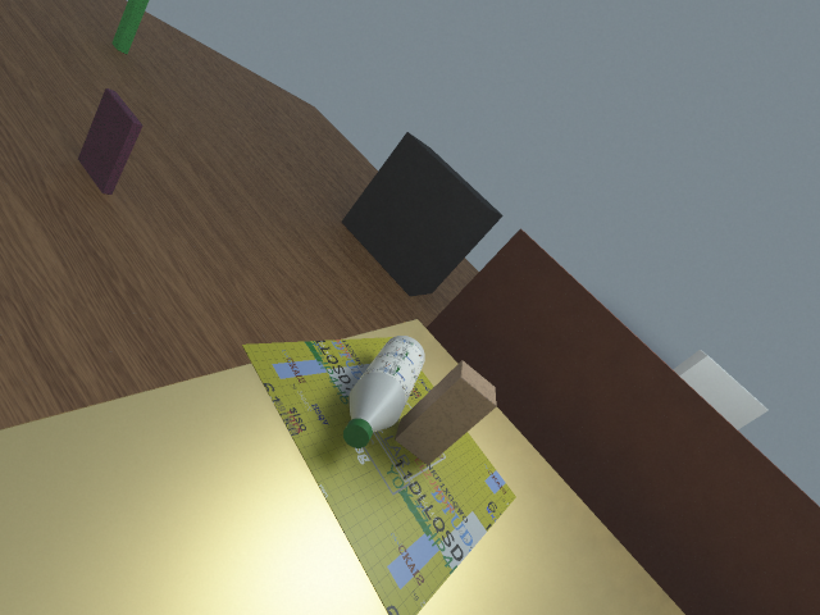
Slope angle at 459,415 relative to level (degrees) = 90
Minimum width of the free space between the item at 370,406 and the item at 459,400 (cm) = 1.5
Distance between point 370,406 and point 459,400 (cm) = 11.1
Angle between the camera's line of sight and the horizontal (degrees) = 21
